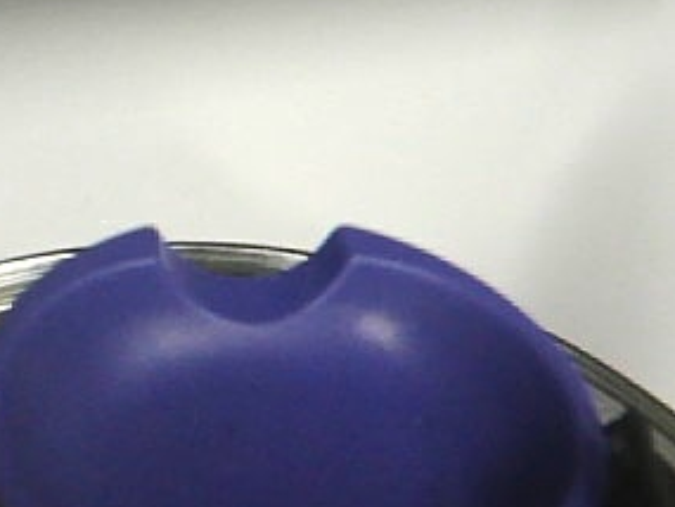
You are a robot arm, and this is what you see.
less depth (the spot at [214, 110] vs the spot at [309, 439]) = spot at [309, 439]
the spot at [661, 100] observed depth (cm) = 49.5
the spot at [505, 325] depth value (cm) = 12.5
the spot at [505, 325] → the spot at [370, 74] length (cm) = 30.3
